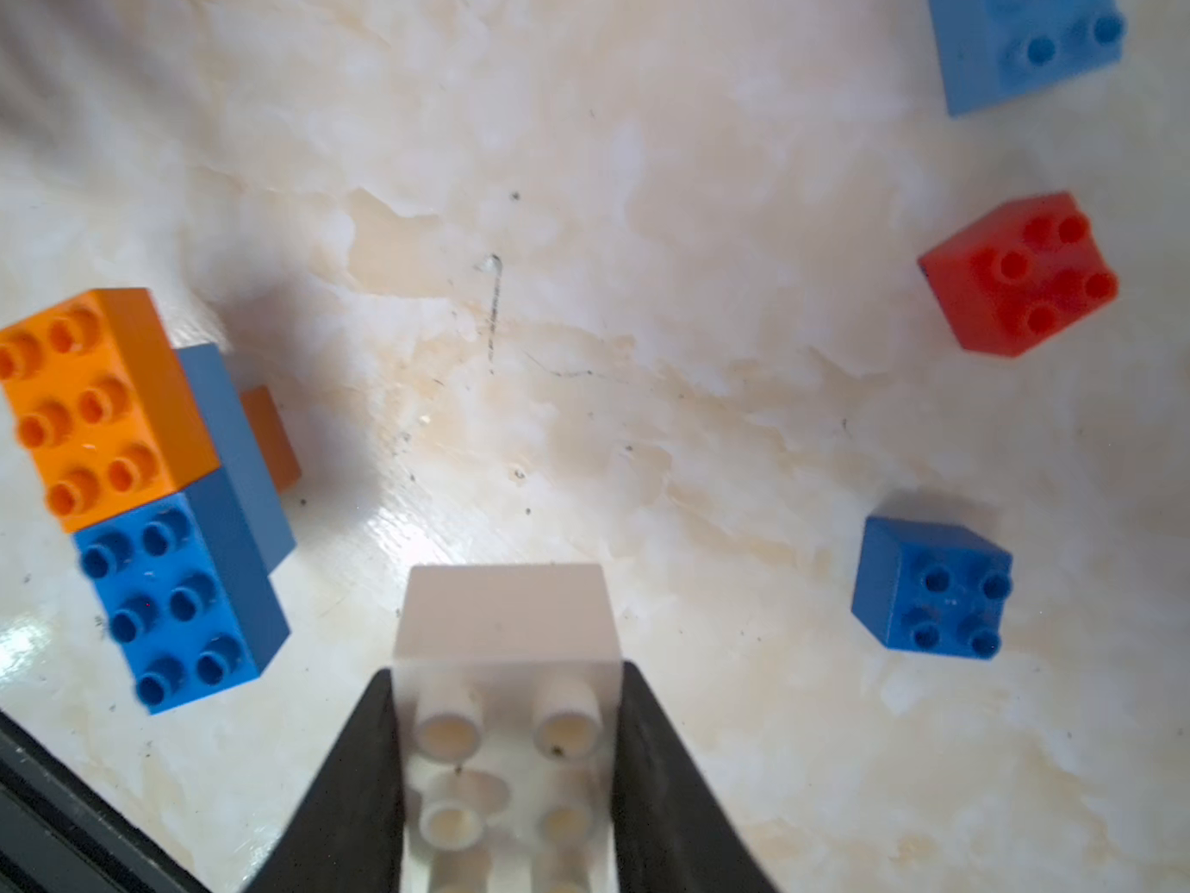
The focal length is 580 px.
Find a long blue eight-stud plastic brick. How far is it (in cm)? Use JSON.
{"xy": [170, 560], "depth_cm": 14.1}
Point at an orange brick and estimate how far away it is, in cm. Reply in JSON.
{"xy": [112, 431], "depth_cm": 13.7}
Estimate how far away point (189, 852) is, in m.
0.214
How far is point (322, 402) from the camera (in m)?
0.192
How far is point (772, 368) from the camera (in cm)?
18.3
